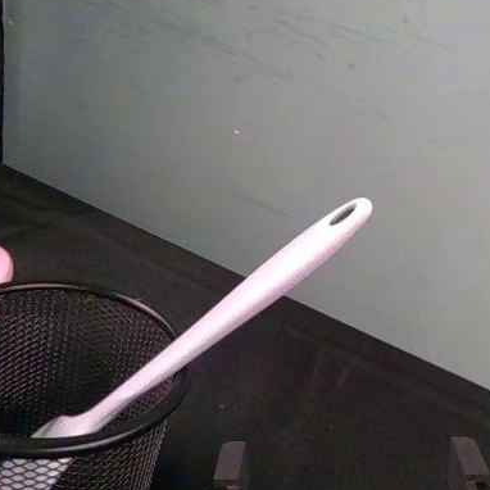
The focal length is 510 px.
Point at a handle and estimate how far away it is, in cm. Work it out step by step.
Position in the image: (327, 236)
Edge pixels: (89, 423), (370, 203)
Apparent span = sqrt((370 - 89)**2 + (423 - 203)**2) = 357 px
Real span ~ 13.3 cm
Depth = focal length * real span / apparent span = 510 * 13.3 / 357 = 19.0 cm
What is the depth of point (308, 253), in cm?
17.4
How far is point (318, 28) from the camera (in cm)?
65.1
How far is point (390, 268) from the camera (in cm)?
73.9
